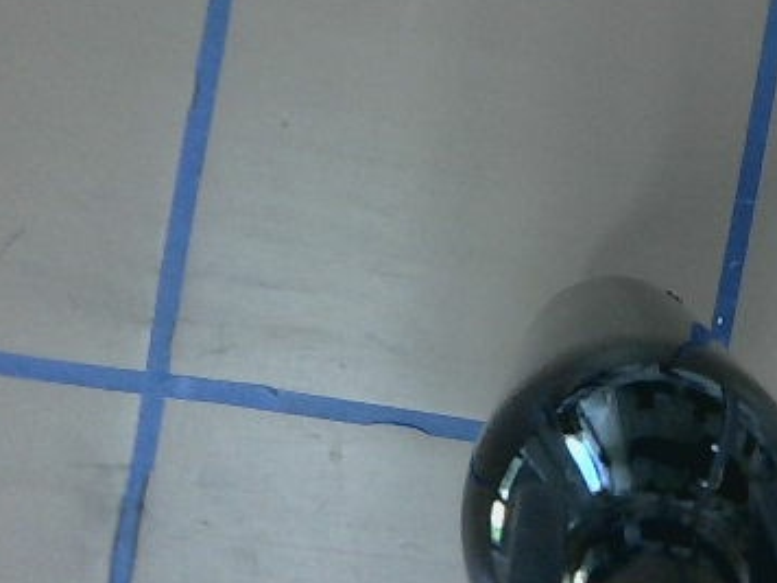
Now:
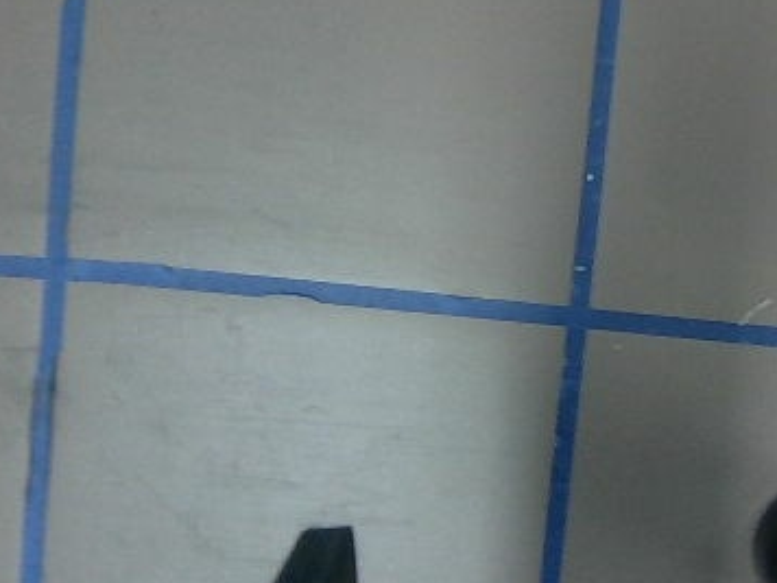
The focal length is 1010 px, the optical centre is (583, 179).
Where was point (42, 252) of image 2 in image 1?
[143, 366]
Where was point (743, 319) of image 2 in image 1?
out of view
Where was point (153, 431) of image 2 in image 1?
[244, 560]
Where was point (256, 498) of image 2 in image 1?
out of view
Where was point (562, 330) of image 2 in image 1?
hidden
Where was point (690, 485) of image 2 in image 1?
out of view
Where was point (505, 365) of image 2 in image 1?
hidden
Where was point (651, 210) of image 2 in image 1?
out of view
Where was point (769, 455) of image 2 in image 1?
out of view
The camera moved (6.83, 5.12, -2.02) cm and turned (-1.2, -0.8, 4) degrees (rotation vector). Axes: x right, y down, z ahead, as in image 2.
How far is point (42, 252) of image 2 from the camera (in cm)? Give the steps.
Match in image 1: (143, 366)
Lens distortion: small
Corrected for the turn = (143, 366) rotated by (1.2, 0.8, -4) degrees = (175, 373)
Shift in x = 175 - 42 = 133 px
Pixels from centre = 175 - 583 = -408 px
Depth = (focal length · move right - pixels from centre · move ahead) / shift = (1010 · 6.83 - (-408) · (-2.02)) / 133 = (6898.3 - 824.16) / 133 = 6074.14 / 133 = 45.7 cm
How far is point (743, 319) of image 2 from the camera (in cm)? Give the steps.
Match in image 1: out of view, so can't triangulate
Depth by eye ≈ 48.4 cm
